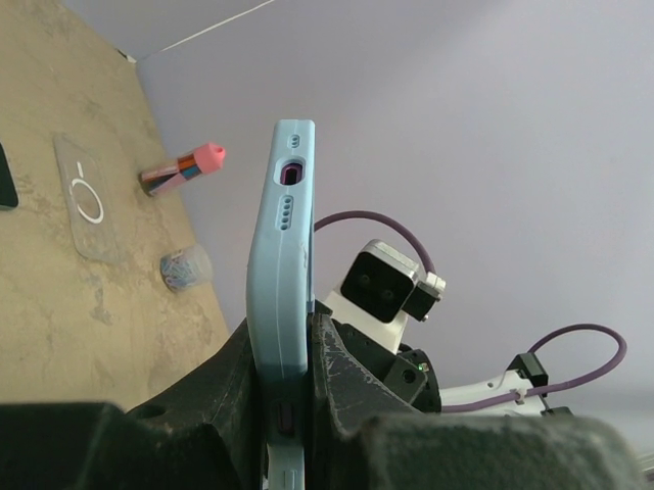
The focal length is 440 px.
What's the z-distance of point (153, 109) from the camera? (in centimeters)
I'd say 84.9 centimeters.

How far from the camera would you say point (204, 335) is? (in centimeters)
The camera is 67.8 centimeters from point (204, 335).

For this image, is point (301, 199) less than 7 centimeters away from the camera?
no

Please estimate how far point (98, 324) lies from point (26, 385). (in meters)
0.115 meters or so.

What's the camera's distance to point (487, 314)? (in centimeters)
78.1 centimeters from the camera.

